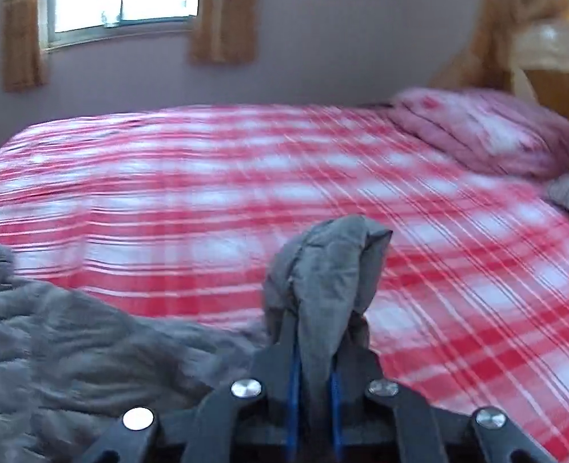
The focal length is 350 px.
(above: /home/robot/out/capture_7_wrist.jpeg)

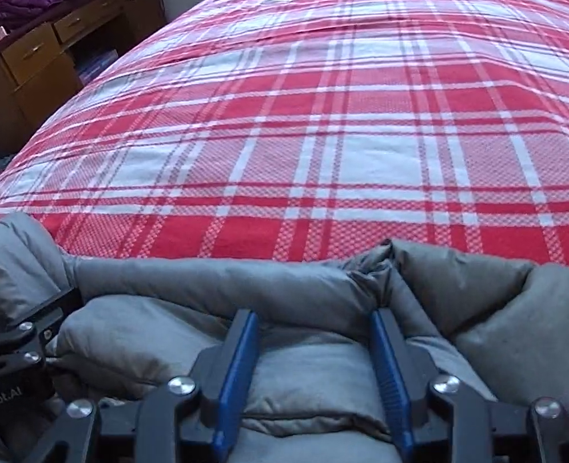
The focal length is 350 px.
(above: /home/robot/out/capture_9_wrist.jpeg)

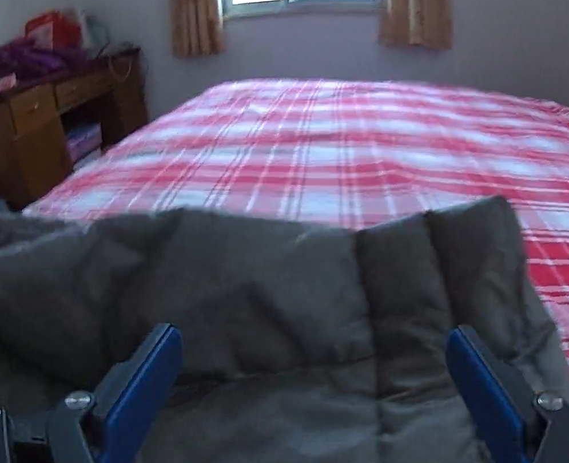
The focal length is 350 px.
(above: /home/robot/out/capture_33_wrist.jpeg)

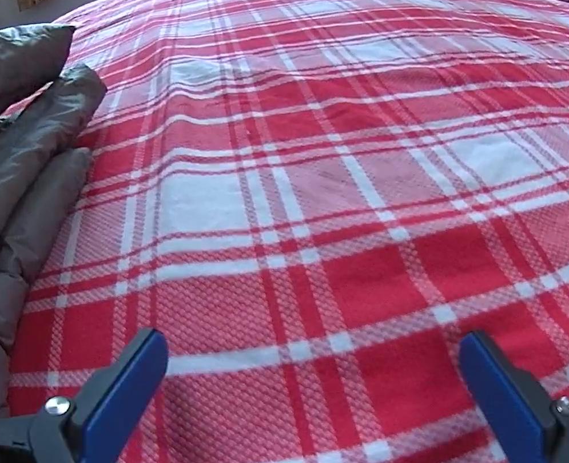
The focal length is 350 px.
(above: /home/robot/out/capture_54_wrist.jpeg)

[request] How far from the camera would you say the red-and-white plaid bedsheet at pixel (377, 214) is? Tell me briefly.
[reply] 15.7 cm from the camera.
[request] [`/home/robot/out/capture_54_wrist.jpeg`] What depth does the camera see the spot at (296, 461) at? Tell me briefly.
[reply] 9.3 cm.
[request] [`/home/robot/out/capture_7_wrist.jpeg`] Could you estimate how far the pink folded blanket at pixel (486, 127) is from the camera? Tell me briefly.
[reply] 83.1 cm.
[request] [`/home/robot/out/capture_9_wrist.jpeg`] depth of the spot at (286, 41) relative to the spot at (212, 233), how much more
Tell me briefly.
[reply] 17.1 cm more distance.
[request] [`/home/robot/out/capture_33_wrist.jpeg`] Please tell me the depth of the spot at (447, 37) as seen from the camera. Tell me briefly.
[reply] 154.6 cm.
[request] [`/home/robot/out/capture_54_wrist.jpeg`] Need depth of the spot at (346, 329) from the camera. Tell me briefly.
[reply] 12.2 cm, roughly.
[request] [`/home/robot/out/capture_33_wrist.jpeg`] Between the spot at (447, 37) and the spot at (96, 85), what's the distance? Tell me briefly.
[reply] That's roughly 193.5 cm.
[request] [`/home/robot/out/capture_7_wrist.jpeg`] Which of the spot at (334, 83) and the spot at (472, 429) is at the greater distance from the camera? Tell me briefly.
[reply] It's the spot at (334, 83).
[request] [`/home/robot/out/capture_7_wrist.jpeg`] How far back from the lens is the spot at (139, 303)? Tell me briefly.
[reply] 39.5 cm.
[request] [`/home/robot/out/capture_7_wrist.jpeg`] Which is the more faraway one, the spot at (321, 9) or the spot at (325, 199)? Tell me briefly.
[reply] The farther one is the spot at (321, 9).
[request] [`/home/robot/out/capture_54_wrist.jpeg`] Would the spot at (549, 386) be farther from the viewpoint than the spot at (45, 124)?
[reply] No.
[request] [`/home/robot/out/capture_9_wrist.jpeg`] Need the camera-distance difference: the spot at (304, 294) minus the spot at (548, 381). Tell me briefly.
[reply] About 4.6 cm further away.
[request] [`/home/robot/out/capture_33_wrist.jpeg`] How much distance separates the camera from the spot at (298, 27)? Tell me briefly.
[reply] Roughly 175.8 cm from the viewpoint.
